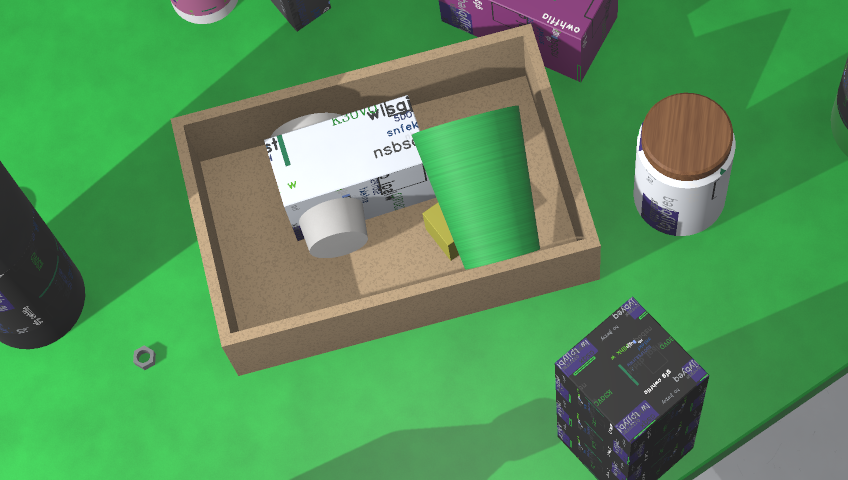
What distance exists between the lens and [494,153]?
139.0 centimetres

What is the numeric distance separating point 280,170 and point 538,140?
0.731 feet

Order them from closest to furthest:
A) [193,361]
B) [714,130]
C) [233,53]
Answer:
[714,130] → [193,361] → [233,53]

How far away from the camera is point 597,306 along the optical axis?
58.13 inches

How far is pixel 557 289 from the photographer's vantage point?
4.859ft

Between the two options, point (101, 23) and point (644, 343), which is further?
point (101, 23)

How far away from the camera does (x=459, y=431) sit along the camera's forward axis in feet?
4.75

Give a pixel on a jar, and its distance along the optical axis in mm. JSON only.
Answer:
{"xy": [683, 164], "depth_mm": 1381}

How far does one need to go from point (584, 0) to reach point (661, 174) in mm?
179

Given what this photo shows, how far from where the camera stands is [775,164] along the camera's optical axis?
1.51 metres

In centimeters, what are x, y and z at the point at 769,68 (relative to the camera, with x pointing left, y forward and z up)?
(-28.8, 154.1, 14.3)

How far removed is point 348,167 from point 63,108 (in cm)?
28.5

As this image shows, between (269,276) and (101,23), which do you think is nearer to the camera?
(269,276)

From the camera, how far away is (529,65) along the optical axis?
1.50 meters

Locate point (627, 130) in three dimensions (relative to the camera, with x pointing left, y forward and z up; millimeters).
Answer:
(-169, 1530, 91)

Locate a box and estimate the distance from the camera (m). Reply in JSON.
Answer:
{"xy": [629, 397], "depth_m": 1.249}

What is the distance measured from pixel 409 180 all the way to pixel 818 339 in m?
0.35

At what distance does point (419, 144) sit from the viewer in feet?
4.63

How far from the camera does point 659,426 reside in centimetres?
126.3
